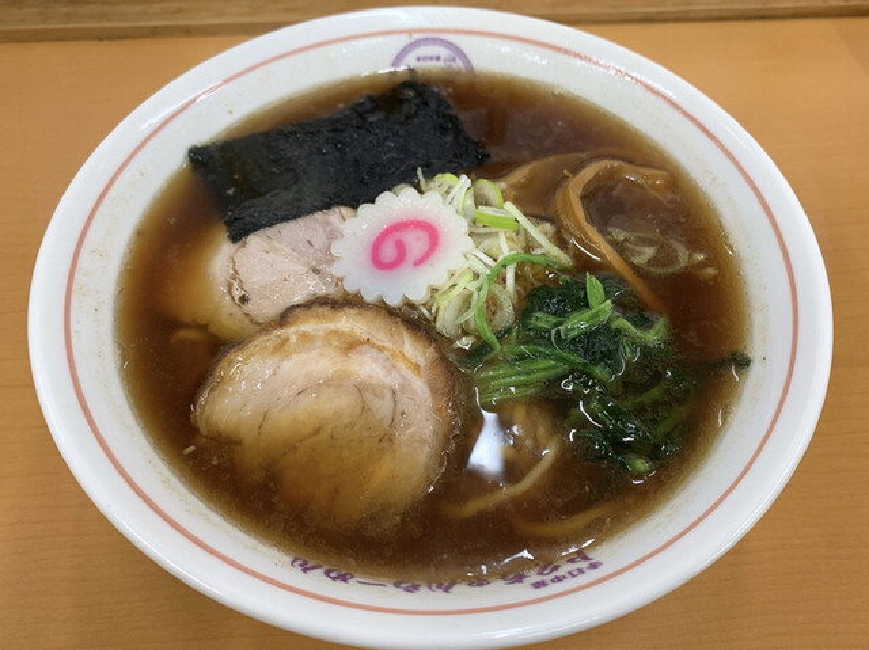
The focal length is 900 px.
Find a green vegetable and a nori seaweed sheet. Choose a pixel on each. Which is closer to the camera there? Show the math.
Green vegetable: pixel (594, 368), depth ≈ 24.5 cm
Nori seaweed sheet: pixel (334, 159), depth ≈ 28.9 cm
Compare the depths: 24.5 < 28.9
Answer: green vegetable
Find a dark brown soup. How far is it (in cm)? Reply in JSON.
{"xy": [508, 428], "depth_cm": 24.5}
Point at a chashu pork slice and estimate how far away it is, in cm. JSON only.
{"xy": [337, 414], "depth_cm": 23.6}
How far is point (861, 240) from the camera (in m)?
0.30
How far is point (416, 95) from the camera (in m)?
0.30
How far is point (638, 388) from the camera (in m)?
0.25
